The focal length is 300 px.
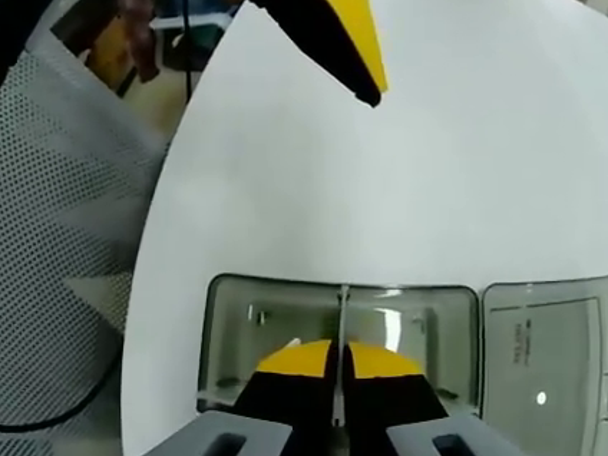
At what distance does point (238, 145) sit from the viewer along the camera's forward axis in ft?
0.680

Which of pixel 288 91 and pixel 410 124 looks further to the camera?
pixel 288 91

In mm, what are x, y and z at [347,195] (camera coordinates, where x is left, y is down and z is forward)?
(-27, -20, 184)

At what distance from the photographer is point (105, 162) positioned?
172mm

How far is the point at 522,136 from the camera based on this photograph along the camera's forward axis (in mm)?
189

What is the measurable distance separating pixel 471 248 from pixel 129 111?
0.254m

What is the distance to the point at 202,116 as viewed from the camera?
0.731 ft

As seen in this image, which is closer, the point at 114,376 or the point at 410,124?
the point at 114,376

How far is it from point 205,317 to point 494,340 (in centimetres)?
13.1

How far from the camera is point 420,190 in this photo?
181 millimetres

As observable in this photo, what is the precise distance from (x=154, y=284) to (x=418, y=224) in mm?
168

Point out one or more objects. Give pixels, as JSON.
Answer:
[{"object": "thin clear plastic divider", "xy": [342, 313]}]

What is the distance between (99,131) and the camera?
6.51 inches

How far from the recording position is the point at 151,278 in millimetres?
176

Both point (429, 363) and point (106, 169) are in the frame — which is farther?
point (106, 169)

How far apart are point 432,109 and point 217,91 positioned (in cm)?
17.8

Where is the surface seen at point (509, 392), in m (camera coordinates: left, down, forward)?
(-0.097, 0.084, 0.107)

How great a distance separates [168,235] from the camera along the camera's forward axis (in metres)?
0.186
